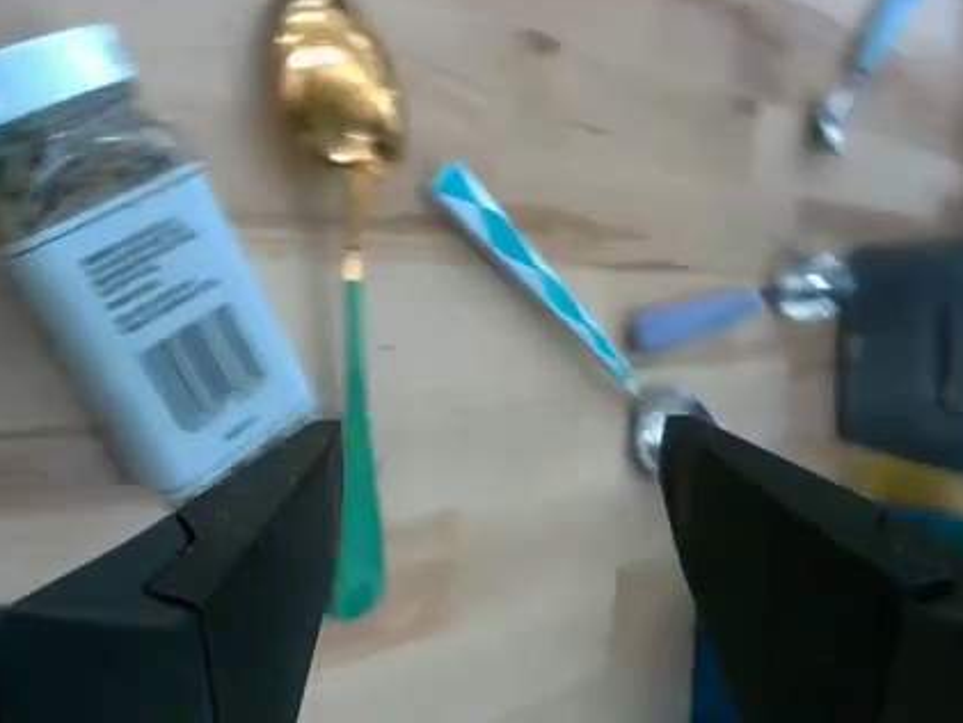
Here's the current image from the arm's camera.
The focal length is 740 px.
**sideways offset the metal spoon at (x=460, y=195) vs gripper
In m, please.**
0.003 m left

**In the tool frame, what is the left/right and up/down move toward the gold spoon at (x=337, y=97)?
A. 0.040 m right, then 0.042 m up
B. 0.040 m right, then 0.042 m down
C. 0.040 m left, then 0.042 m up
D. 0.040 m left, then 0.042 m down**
C

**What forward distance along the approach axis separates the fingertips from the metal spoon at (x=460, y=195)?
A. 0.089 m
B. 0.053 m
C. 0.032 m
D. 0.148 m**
D

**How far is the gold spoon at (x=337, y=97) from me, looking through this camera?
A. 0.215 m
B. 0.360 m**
A

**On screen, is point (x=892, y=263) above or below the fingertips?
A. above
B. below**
A

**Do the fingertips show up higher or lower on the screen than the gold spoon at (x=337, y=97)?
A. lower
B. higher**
A

